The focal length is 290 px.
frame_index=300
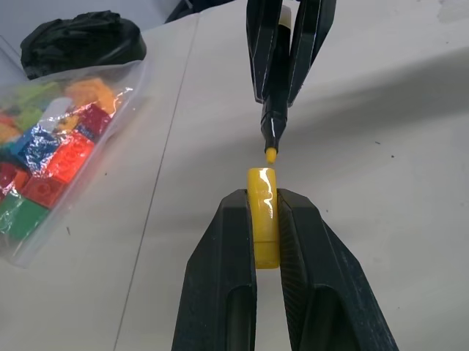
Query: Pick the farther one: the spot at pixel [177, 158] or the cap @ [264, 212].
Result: The spot at pixel [177, 158]
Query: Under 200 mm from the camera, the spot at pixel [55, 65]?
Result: No
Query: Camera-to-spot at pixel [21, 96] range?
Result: Around 408 mm
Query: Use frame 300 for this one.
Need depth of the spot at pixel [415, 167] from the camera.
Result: Around 212 mm
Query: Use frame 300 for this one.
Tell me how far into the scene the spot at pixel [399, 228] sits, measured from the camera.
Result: Around 188 mm
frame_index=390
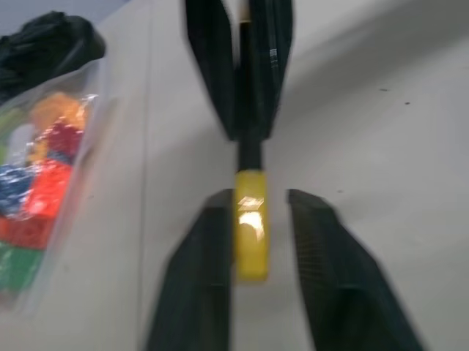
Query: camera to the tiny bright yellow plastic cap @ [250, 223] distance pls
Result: Around 92 mm
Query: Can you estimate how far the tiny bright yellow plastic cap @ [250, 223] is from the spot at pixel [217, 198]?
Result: Around 13 mm
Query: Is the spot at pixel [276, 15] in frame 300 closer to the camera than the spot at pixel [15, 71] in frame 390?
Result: Yes
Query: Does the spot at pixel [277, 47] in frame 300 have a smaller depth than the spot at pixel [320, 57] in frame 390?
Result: Yes
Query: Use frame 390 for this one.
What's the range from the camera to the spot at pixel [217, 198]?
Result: Around 91 mm
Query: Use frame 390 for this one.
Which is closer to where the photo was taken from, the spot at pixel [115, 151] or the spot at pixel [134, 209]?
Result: The spot at pixel [134, 209]
